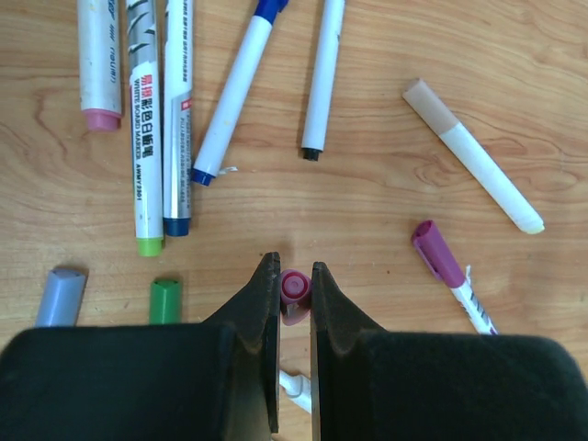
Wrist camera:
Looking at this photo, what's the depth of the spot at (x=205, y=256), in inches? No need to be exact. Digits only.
6
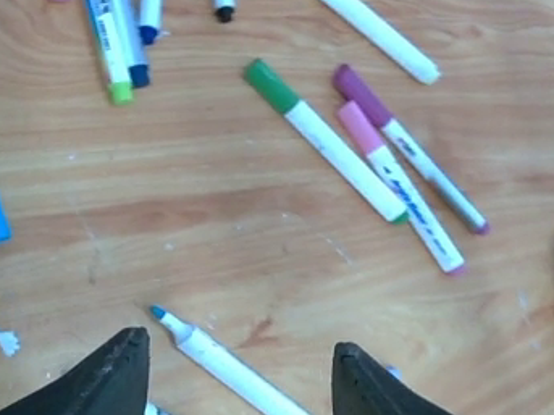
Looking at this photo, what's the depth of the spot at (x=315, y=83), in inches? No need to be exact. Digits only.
14
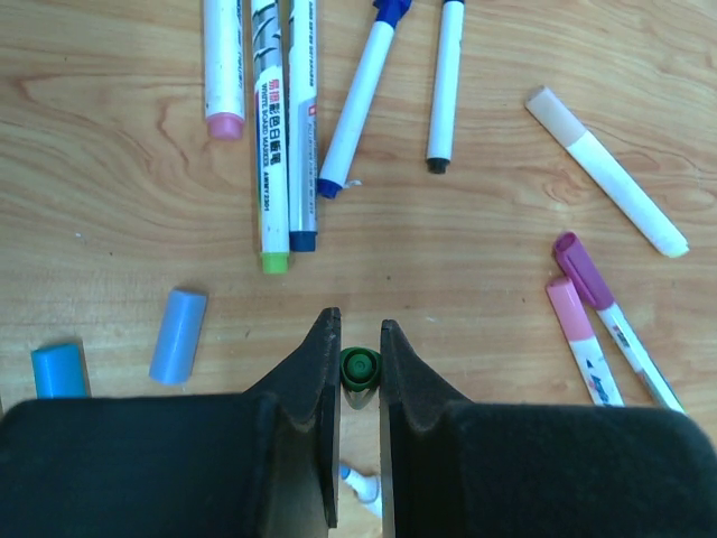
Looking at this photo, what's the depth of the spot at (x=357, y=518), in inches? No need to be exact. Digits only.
7
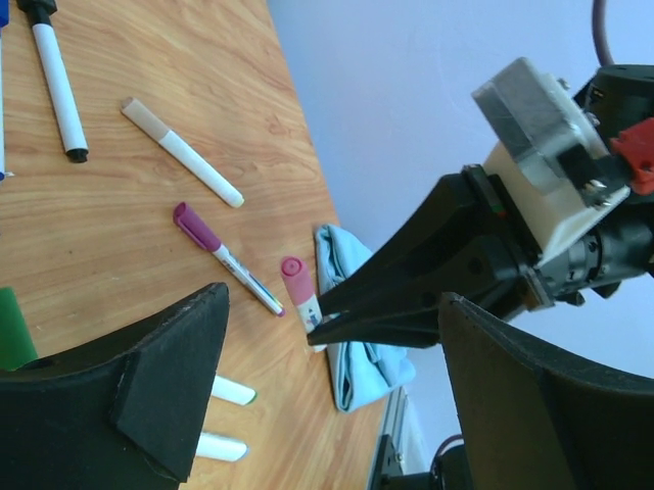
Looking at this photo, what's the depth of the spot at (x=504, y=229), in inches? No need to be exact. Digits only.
7
